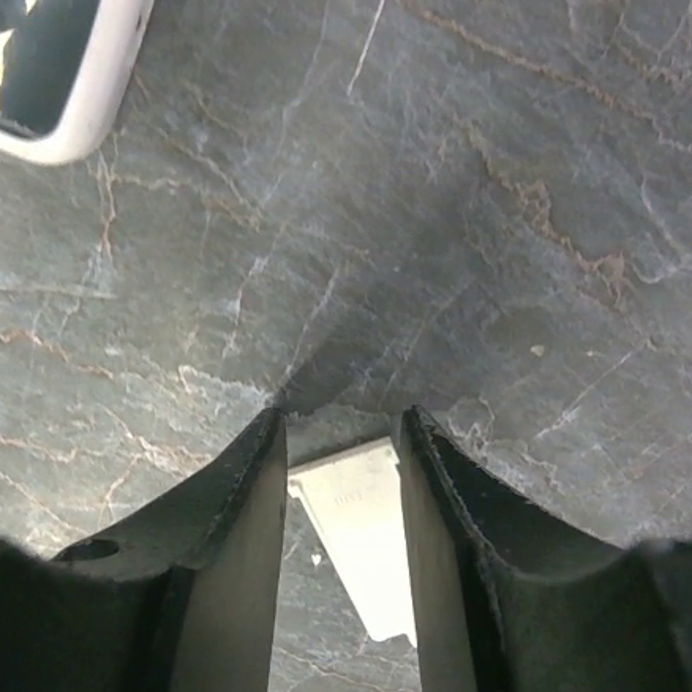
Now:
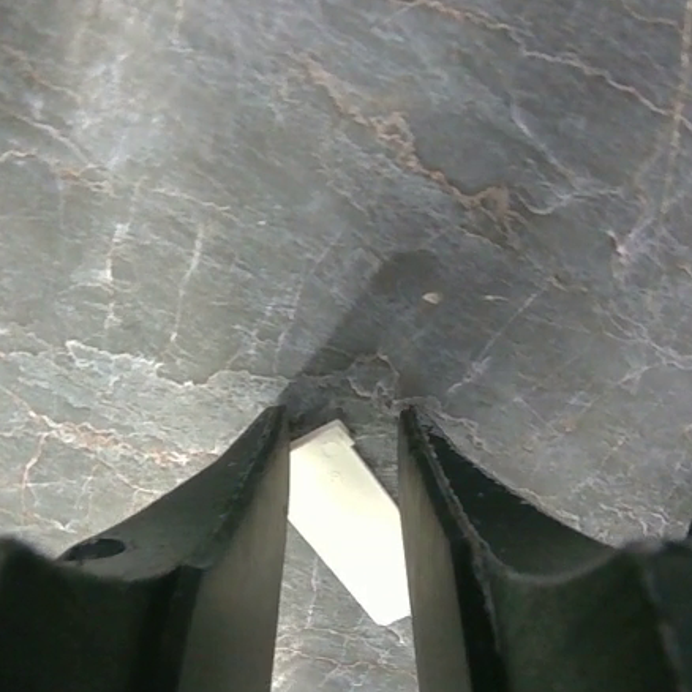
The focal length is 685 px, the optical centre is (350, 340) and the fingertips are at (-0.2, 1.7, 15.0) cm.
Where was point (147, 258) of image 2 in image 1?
[279, 292]
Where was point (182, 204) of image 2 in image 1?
[324, 245]
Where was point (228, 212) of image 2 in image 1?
[366, 256]
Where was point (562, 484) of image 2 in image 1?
[622, 526]
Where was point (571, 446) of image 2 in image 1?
[635, 492]
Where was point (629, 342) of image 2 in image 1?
out of view
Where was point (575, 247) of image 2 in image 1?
[673, 314]
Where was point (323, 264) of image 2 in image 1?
[445, 312]
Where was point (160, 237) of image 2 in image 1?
[296, 274]
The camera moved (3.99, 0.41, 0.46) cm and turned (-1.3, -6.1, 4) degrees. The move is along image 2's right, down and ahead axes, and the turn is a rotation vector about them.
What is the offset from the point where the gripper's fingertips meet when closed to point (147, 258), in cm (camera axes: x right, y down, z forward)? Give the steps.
In image 1: (279, 292)
Lens distortion: small
Without the rotation = (279, 292) rotated by (1.3, 6.1, -4) degrees = (348, 279)
Shift in x = 348 − 147 = 201 px
Pixels from centre = 348 − 350 = -2 px
Depth = (focal length × move right − pixels from centre × move ahead) / shift = (685 × 3.99 − (-2) × 0.46) / 201 = (2733.15 − (-0.92)) / 201 = 2734.07 / 201 = 13.6 cm
Right of the camera = (x − centre x) × depth / focal length = (147 − 350) × 13.6 / 685 = -4.0 cm
Down from the camera = (y − centre y) × depth / focal length = (258 − 340) × 13.6 / 685 = -1.6 cm
Offset = (right, down, depth) − fingertips = (-4.0, -1.6, 13.6) − (-0.2, 1.7, 15.0) = (-3.8, -3.3, -1.4) cm
Is that point where the fingertips would close? no
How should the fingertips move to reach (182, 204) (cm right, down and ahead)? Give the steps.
In image 1: (324, 245)
Lens distortion: small
Without the rotation = (324, 245) rotated by (1.3, 6.1, -4) degrees = (390, 228)
Shift in x = 390 − 182 = 208 px
Pixels from centre = 390 − 350 = 40 px
Depth = (focal length × move right − pixels from centre × move ahead) / shift = (685 × 3.99 − 40 × 0.46) / 208 = (2733.15 − 18.4) / 208 = 2714.75 / 208 = 13.1 cm
Right of the camera = (x − centre x) × depth / focal length = (182 − 350) × 13.1 / 685 = -3.2 cm
Down from the camera = (y − centre y) × depth / focal length = (204 − 340) × 13.1 / 685 = -2.6 cm
Offset = (right, down, depth) − fingertips = (-3.2, -2.6, 13.1) − (-0.2, 1.7, 15.0) = (-3.0, -4.3, -1.9) cm
Is that point where the fingertips would close? no
